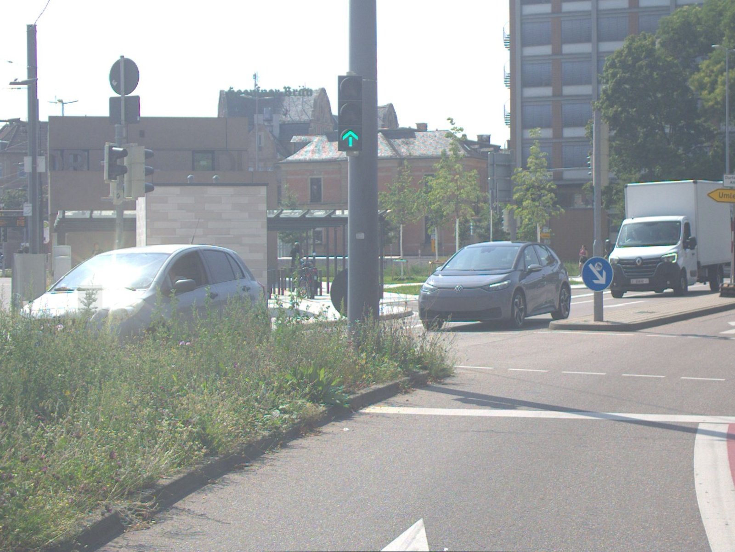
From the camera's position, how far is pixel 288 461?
10830mm

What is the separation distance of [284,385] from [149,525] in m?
4.77

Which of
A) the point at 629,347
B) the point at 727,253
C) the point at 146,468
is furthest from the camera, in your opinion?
the point at 727,253

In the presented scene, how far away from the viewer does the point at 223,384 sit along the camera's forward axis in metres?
12.1

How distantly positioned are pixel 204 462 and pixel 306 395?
3.17m

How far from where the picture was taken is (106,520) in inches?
307

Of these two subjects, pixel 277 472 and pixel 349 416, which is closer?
pixel 277 472

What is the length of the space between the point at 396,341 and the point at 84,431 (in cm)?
752

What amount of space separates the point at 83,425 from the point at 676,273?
34.2 m

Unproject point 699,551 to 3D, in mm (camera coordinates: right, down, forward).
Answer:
(1671, 1375, 7911)

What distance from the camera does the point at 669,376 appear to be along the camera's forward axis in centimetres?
1784

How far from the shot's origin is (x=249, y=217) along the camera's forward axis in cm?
3530

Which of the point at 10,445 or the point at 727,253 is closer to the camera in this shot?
the point at 10,445

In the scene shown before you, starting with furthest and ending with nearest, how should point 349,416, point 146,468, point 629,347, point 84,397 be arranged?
point 629,347 > point 349,416 > point 84,397 > point 146,468

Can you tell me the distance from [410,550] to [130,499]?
1602 mm

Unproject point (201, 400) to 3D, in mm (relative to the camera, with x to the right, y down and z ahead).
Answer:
(-1099, 819, 10457)

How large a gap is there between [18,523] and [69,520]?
0.57m

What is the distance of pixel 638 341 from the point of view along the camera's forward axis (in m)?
23.5

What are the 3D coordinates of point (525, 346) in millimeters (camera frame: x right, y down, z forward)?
(2259, 997, 22540)

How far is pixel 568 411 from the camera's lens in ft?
46.3

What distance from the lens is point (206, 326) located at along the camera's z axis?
1438cm

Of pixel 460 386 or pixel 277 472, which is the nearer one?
pixel 277 472

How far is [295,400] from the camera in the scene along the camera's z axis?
40.5ft
